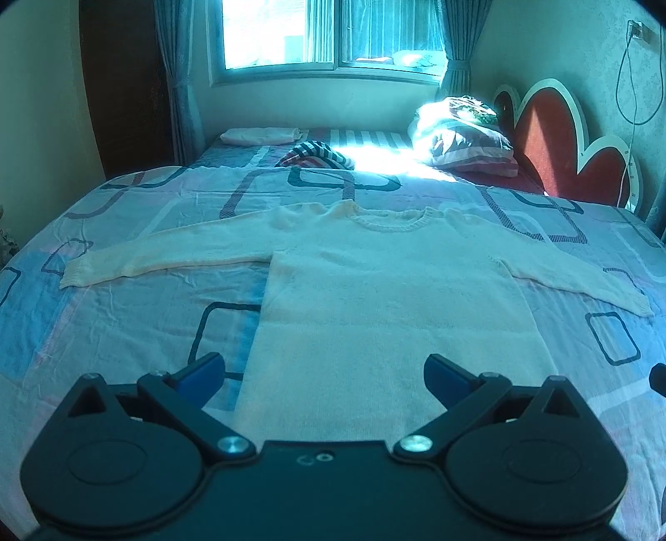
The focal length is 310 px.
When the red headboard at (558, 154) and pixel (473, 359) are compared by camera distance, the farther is the red headboard at (558, 154).
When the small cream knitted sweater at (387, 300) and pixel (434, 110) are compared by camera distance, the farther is pixel (434, 110).
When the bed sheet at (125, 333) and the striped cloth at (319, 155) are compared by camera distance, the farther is the striped cloth.
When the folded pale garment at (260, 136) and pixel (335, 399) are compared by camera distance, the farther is the folded pale garment at (260, 136).
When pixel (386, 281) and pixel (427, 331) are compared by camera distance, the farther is pixel (386, 281).
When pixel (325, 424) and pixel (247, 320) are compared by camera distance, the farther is pixel (247, 320).
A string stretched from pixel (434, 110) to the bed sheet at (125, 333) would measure 1.876 meters.
